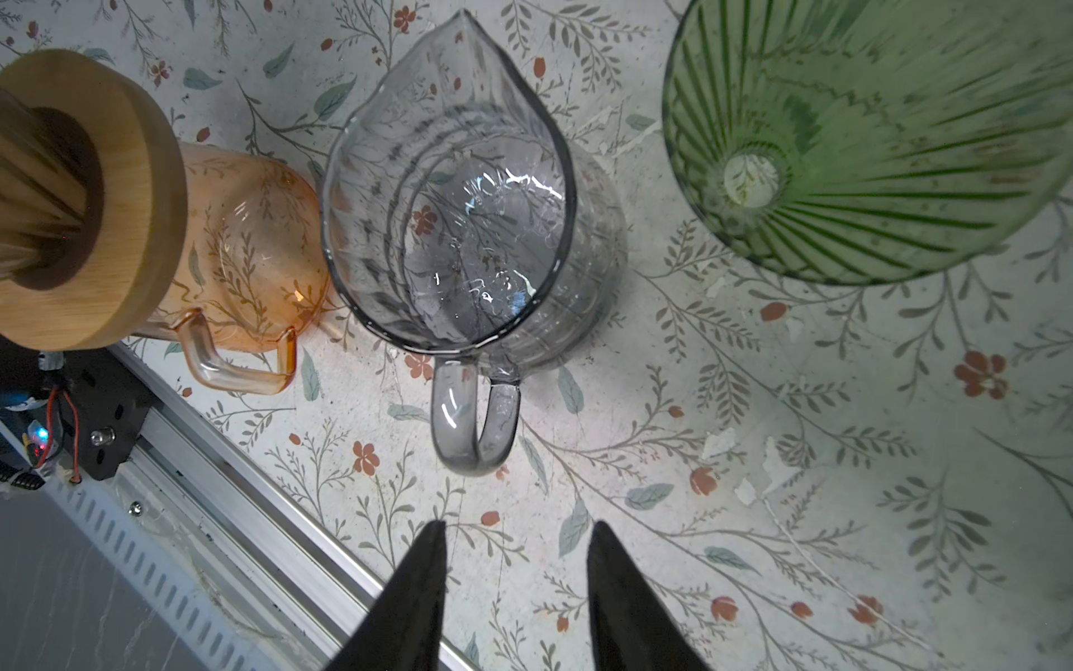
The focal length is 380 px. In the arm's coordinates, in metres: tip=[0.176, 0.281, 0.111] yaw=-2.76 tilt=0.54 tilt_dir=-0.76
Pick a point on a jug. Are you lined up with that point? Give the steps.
Jug: pixel (475, 227)
Where the gripper would land: (560, 435)
Error right in the picture ≈ -0.044 m
Error up in the picture ≈ 0.102 m
Picture right, in the arm's axes = (cos(yaw), sin(yaw)) = (cos(-2.76), sin(-2.76)) = (-0.928, -0.372)
Picture up, in the arm's axes = (-sin(yaw), cos(yaw)) = (0.372, -0.928)
Move = error right × picture right + error up × picture up = -0.044 × (-0.928, -0.372) + 0.102 × (0.372, -0.928) = (0.079, -0.078) m
New position = tip + move = (0.176, 0.281) + (0.079, -0.078) = (0.255, 0.203) m
Distance to move = √(0.079² + (-0.078)²) = 0.111 m
Lined up (within 0.02 m)? 0.111 ≥ 0.02, so no
